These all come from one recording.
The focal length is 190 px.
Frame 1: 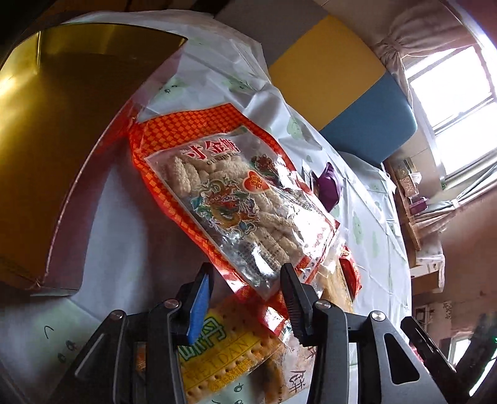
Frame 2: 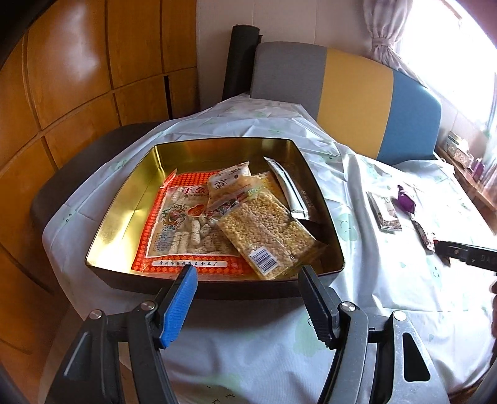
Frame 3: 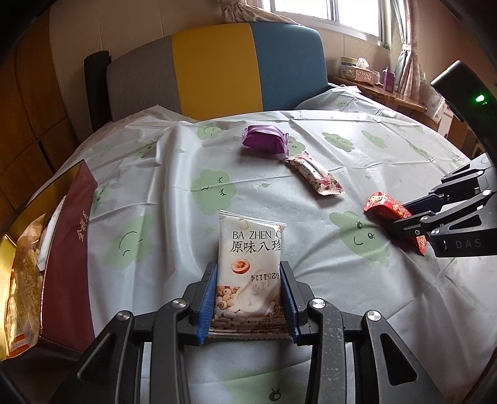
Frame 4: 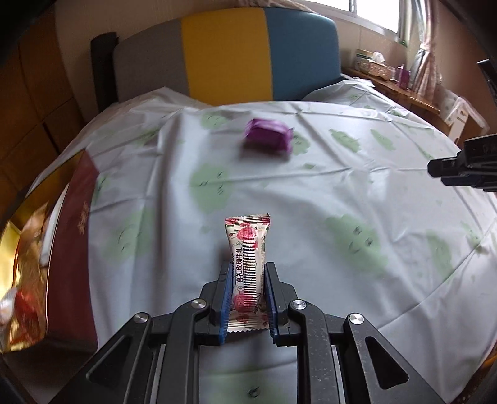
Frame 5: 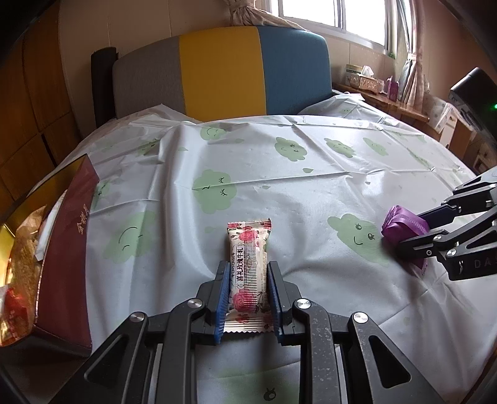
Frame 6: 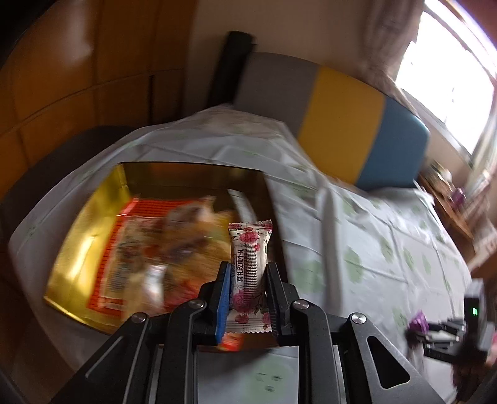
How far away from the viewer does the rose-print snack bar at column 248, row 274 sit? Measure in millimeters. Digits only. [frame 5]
110

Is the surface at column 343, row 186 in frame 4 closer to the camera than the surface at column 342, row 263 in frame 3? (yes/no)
No.

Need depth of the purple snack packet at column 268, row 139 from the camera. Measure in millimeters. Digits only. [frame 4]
217

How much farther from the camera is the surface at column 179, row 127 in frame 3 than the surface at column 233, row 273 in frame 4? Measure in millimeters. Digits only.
168

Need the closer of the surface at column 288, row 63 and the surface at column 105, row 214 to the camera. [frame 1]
surface at column 105, row 214

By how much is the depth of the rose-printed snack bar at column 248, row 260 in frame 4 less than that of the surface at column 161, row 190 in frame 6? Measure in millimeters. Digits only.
208

